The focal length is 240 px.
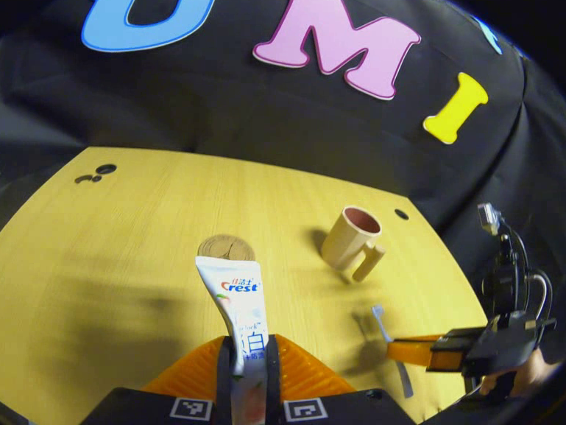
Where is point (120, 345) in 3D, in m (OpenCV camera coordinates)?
(-0.181, 0.168, 0.178)

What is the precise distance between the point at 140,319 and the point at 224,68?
1.802 ft

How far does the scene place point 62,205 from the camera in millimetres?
310

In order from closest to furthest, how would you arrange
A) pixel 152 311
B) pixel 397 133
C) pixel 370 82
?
pixel 152 311
pixel 370 82
pixel 397 133

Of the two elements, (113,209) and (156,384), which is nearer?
(156,384)

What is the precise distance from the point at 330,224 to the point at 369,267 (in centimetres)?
18.5

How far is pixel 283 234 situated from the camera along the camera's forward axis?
0.450m

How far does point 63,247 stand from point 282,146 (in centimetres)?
56.3

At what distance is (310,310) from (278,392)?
0.266 m

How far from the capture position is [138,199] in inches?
15.74

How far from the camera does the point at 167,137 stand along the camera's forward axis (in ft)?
1.772

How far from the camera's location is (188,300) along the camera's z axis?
0.267 m

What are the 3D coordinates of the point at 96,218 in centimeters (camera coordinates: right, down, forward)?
(-32.5, 0.2, 32.2)

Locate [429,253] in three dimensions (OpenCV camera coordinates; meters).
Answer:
(0.397, 0.108, 0.537)

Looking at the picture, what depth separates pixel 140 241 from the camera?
32.0 centimetres

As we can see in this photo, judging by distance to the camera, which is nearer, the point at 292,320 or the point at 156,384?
the point at 156,384

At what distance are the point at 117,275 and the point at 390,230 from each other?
0.609 metres

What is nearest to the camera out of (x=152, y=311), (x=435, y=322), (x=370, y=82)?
(x=152, y=311)

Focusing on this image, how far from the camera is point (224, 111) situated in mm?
511

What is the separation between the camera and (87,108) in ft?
1.272

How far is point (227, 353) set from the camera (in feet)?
0.316

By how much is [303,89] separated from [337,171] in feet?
0.953

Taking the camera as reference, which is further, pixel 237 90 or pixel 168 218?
pixel 237 90
